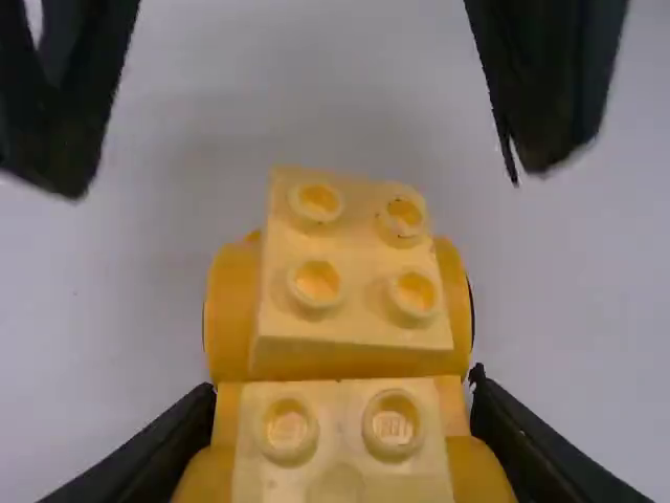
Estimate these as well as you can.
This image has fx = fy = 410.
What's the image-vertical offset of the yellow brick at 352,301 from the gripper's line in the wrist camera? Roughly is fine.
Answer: up 4 cm
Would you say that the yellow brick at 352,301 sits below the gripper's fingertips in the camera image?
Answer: no
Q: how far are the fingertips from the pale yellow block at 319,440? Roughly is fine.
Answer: 4 cm
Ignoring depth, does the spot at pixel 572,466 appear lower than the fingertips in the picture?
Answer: yes
